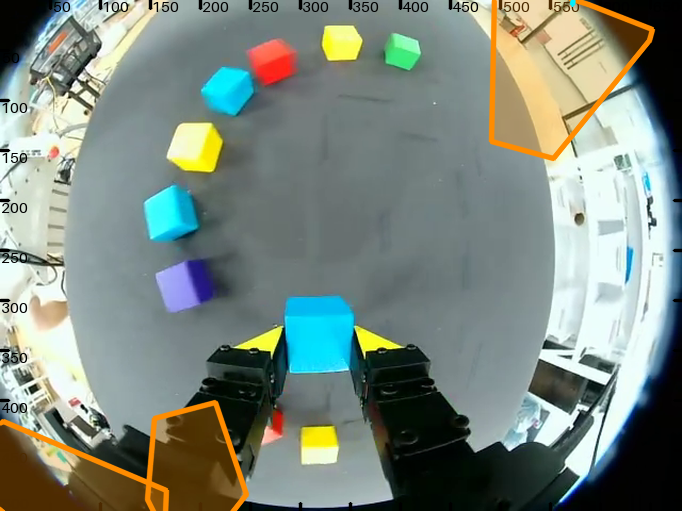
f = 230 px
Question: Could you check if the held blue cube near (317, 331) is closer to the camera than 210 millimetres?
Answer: yes

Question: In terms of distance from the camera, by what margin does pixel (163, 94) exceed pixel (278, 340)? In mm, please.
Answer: 65 millimetres

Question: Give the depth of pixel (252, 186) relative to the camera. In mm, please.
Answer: 161 millimetres

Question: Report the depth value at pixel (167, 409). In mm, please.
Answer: 148 millimetres

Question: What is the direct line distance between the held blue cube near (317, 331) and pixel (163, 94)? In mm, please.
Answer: 271 millimetres

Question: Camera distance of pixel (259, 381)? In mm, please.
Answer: 64 millimetres

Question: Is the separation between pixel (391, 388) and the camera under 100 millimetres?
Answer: yes

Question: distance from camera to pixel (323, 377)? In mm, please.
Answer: 164 millimetres

